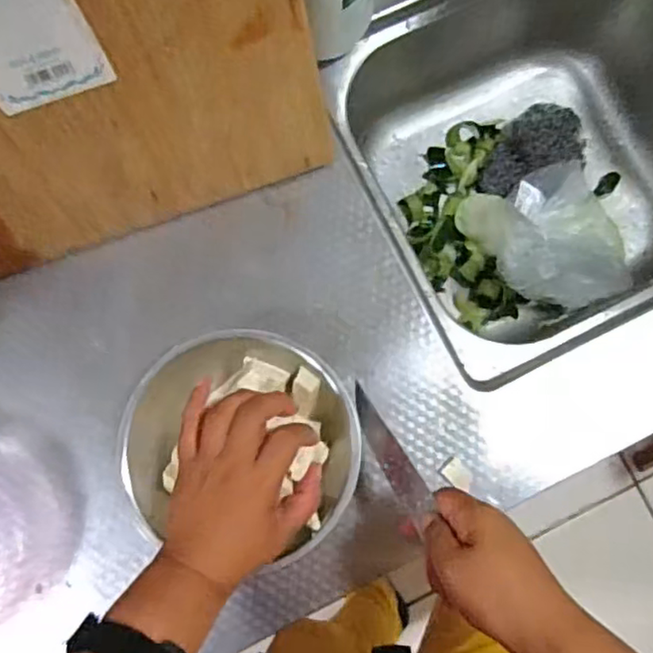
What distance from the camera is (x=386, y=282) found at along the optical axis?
57.0cm

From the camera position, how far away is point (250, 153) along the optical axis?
54.0 cm

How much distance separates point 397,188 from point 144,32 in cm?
41.9

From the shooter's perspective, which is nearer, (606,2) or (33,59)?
(33,59)

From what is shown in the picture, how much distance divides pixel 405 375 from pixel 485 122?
394 mm

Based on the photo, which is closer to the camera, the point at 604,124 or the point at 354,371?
the point at 354,371

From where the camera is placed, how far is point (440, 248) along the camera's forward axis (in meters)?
0.75

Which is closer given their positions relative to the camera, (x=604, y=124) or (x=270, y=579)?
(x=270, y=579)

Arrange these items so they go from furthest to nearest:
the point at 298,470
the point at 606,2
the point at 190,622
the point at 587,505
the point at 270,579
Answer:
the point at 587,505 → the point at 606,2 → the point at 270,579 → the point at 298,470 → the point at 190,622

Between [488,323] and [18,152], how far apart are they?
0.51 m

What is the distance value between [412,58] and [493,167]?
0.16 metres

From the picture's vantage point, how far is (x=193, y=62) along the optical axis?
45.7 cm

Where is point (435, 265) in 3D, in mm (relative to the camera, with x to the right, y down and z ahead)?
(132, -73, 746)

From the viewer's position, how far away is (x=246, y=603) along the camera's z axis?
53.5 centimetres

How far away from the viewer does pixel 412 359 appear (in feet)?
1.83

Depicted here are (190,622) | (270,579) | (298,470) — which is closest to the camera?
(190,622)

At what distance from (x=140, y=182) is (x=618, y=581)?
4.024 feet

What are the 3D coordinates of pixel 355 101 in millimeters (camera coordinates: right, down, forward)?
(36, -255, 715)

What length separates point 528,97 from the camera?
768mm

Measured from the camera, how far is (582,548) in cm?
130.3

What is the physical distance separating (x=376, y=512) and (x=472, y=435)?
0.11 m

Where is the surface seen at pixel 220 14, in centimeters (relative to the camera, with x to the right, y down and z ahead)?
(-6.9, -21.0, 43.1)

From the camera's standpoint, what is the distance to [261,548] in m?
0.45
